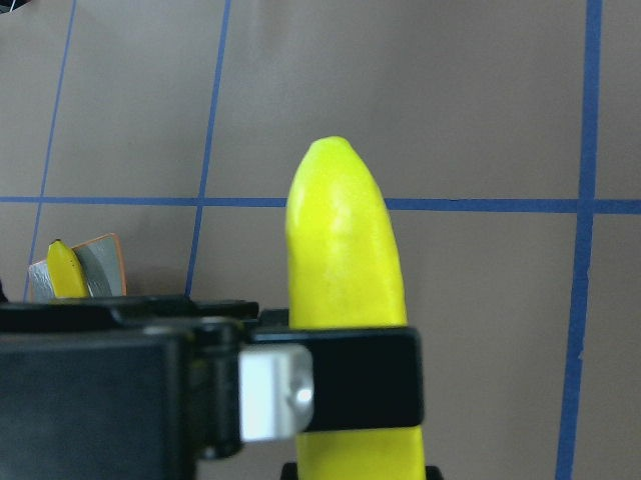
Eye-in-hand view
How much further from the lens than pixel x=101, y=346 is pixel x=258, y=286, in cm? 41.1cm, approximately.
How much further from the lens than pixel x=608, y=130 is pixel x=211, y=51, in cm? 25.5cm, approximately.
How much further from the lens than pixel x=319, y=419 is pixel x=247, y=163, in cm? 42.4cm, approximately.
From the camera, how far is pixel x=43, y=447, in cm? It's roughly 6.9cm from the lens.
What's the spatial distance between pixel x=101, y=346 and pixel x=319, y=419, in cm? I'd say 4.3cm.
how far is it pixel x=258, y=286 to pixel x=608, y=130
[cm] About 33.4cm apart.
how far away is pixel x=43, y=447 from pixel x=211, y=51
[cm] The distance is about 57.9cm.
